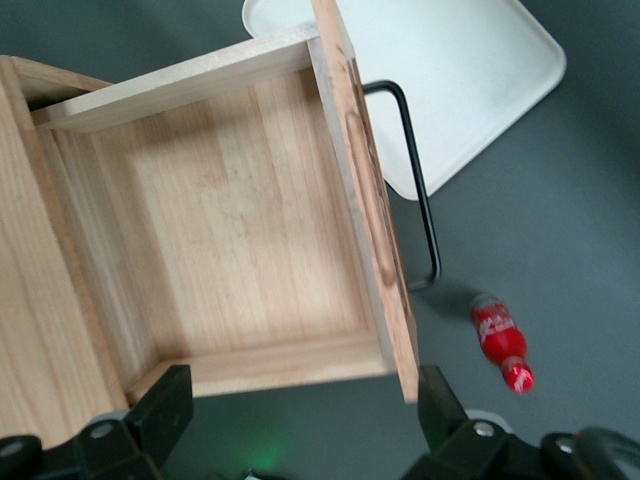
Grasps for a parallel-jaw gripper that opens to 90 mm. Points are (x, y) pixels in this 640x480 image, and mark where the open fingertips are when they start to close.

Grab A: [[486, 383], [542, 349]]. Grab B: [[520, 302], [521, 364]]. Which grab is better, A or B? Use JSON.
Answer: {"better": "A", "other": "finger_hits_object"}

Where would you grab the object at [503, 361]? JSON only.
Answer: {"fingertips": [[478, 359], [547, 367]]}

